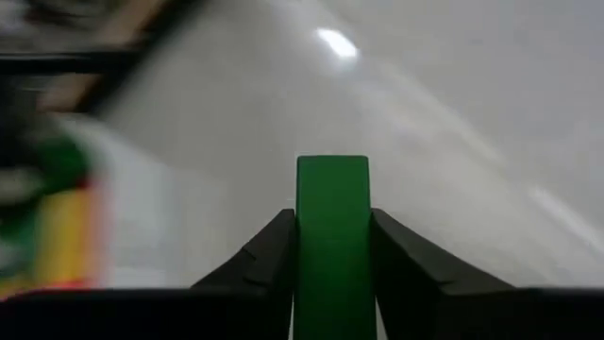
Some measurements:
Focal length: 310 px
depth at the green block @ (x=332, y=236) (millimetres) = 94
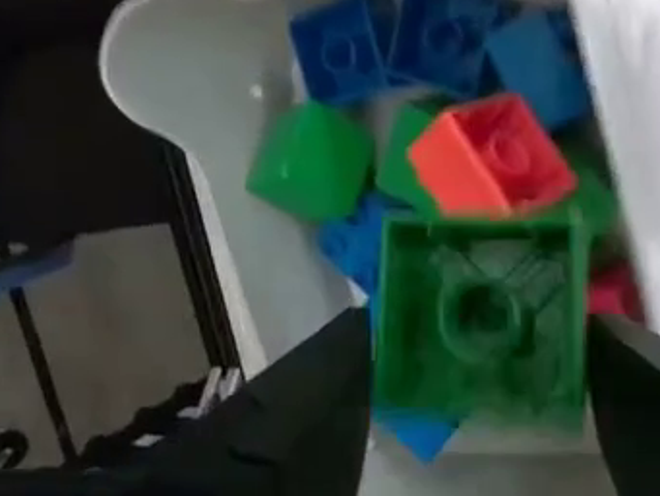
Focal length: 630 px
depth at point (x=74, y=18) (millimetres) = 705
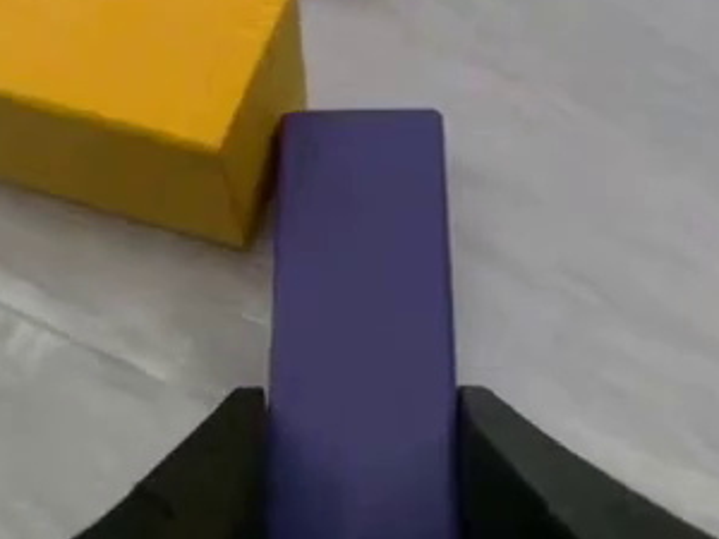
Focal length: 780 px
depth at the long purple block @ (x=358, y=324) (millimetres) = 95
